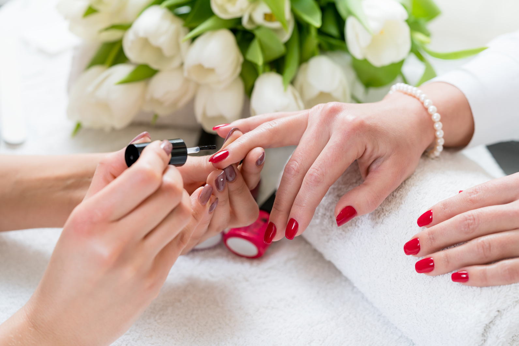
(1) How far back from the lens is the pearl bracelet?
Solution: 406 millimetres.
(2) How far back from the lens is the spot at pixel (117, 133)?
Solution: 562 millimetres.
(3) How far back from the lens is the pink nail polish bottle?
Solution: 423 millimetres.
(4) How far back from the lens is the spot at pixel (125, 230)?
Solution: 281 millimetres.
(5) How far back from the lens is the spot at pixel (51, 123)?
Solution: 571 millimetres.
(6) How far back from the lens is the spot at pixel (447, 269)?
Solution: 336 millimetres.
